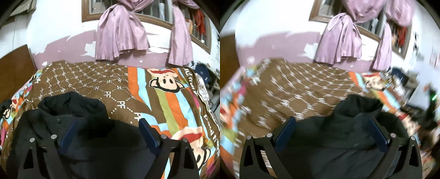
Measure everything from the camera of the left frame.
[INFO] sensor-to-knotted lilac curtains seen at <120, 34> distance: 58.9 cm
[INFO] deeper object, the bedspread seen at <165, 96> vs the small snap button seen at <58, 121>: the bedspread
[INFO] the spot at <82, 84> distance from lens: 50.0 cm
